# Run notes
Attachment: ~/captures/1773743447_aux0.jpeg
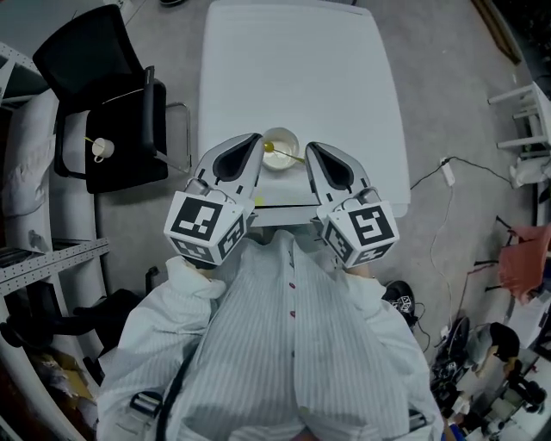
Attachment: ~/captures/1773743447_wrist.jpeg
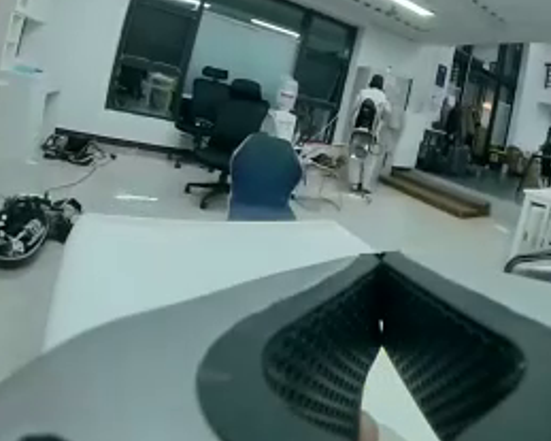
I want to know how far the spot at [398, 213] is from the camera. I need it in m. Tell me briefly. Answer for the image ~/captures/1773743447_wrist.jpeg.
3.8m, roughly.
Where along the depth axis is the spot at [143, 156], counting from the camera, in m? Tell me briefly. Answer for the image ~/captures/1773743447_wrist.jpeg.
Approximately 3.9m.
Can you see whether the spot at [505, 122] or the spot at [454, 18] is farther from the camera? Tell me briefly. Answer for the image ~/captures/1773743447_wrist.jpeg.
The spot at [505, 122], I'd say.
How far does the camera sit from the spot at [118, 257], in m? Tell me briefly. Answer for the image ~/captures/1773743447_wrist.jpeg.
About 0.6m from the camera.
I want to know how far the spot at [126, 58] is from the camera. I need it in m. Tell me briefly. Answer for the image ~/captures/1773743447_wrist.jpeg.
3.9m or so.
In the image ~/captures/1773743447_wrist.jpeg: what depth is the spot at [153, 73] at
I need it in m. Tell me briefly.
4.1m, roughly.
